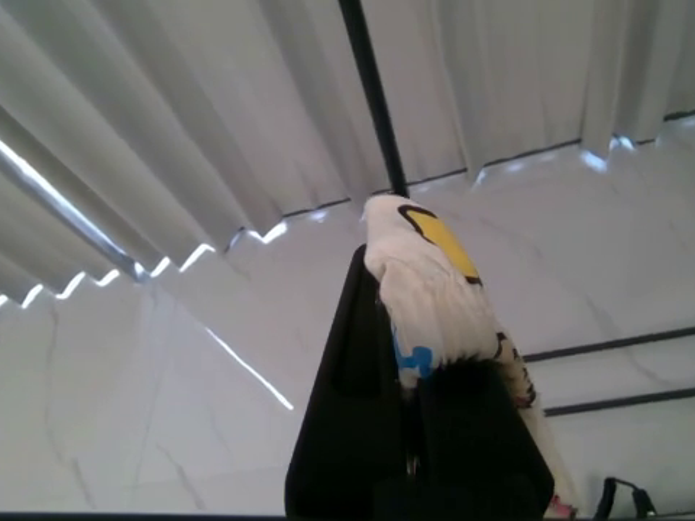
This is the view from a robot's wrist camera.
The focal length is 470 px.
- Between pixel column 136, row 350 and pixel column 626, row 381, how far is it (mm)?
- Around 1439 mm, point to point.
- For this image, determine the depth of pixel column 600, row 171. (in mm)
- It's 1447 mm away.
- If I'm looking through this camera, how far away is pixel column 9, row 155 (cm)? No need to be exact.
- Depth: 138 cm.
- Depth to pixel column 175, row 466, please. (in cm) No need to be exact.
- Pixel column 175, row 466 sits about 128 cm away.
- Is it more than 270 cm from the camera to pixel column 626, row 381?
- No.
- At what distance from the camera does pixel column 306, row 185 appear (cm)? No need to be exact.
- 160 cm.
